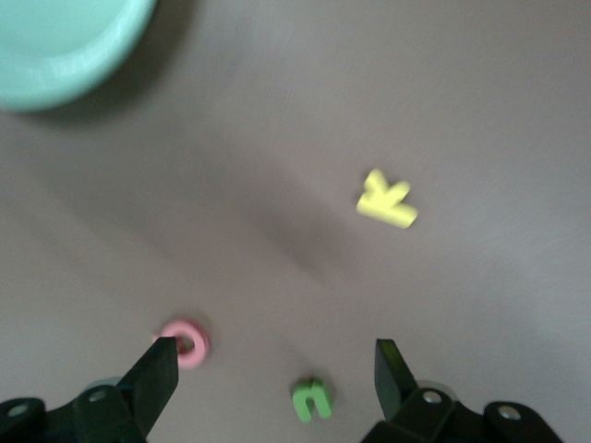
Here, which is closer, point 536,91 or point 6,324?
point 536,91

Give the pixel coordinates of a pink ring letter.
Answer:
(185, 343)

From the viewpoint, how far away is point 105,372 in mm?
271

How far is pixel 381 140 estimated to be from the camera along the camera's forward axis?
0.209 m

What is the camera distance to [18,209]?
25.7cm

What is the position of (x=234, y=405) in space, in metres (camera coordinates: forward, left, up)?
(0.258, 0.047, -0.131)

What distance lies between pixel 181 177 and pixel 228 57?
0.262 feet

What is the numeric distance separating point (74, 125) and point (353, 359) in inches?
9.55

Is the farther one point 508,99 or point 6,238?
point 6,238

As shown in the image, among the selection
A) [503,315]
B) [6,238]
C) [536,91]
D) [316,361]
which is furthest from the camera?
[6,238]

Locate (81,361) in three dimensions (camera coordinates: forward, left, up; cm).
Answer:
(27.3, 16.7, -10.5)

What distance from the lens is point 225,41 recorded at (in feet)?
0.697

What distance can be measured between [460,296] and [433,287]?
0.017 m

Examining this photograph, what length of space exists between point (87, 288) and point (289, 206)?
164 mm

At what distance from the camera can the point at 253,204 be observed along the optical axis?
228 millimetres

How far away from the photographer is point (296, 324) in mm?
238

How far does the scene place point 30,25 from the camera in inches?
8.83

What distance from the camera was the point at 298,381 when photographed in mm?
246
